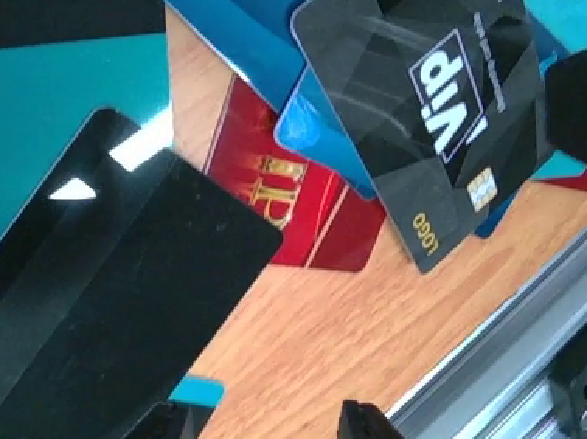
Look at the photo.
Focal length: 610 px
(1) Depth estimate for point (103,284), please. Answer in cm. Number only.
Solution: 11.8
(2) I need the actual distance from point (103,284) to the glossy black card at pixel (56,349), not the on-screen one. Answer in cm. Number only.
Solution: 1.6
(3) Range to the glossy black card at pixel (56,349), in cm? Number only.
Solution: 11.8
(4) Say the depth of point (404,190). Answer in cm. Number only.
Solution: 15.0
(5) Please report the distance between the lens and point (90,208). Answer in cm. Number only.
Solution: 11.0
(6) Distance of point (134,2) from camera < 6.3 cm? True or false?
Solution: false
